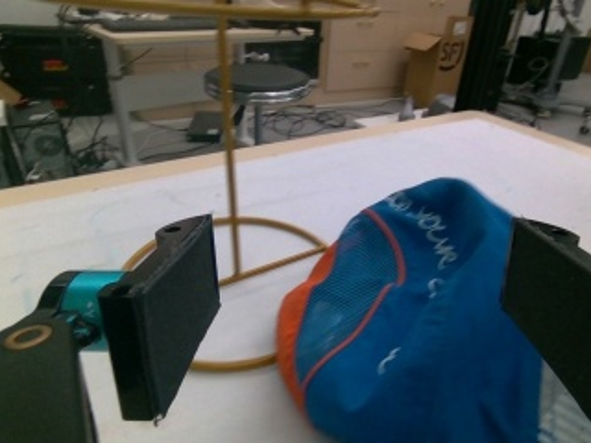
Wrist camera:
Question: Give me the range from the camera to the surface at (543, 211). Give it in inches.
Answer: I'd say 15.7 in.

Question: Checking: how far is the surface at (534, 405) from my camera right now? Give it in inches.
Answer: The surface at (534, 405) sits about 5.1 in away.

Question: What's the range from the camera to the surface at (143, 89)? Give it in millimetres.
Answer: Maybe 1752 mm.

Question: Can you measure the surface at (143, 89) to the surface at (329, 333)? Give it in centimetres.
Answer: That's roughly 181.0 cm.

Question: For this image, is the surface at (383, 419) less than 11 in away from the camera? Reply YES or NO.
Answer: YES

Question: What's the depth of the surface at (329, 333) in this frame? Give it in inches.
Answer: Around 7.3 in.

